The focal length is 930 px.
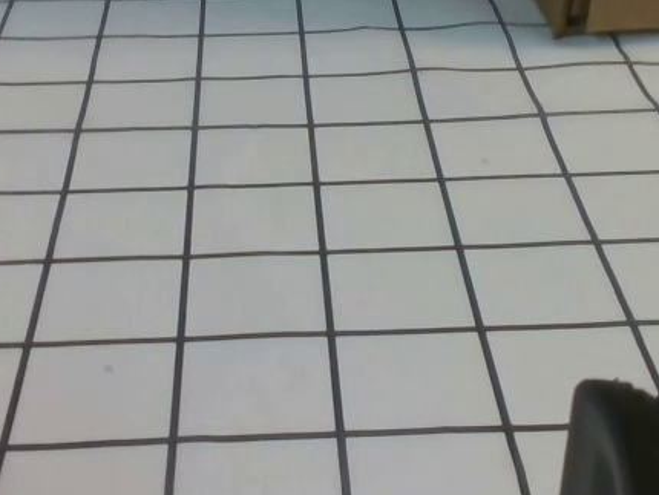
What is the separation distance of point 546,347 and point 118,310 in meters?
0.13

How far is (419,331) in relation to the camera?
0.29 m

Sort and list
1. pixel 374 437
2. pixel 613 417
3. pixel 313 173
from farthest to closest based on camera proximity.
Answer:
1. pixel 313 173
2. pixel 374 437
3. pixel 613 417

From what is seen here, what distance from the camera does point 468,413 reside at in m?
0.26

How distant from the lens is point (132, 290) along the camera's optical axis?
0.30 metres

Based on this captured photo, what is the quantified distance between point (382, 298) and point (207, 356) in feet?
0.19

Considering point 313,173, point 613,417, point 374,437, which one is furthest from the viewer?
point 313,173

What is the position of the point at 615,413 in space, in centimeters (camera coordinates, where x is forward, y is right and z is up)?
(10.3, 3.1, -1.8)

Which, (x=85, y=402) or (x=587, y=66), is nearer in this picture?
(x=85, y=402)

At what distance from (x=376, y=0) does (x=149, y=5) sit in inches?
4.24

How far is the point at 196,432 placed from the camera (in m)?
0.26

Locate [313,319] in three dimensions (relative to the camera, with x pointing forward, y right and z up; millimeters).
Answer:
(289, -5, -22)

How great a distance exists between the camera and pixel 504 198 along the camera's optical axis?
335 mm

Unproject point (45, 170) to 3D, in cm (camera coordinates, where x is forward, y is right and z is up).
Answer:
(34.5, -10.6, 2.9)

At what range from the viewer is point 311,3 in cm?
44.4

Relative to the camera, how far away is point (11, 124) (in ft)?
1.21

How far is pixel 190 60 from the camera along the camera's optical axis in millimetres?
405

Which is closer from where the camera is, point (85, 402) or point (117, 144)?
point (85, 402)

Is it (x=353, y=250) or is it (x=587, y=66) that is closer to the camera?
(x=353, y=250)

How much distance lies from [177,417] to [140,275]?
6.1 cm

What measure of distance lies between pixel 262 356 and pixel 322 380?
0.02 meters

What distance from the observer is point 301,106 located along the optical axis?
1.243ft

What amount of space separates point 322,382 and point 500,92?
0.17m
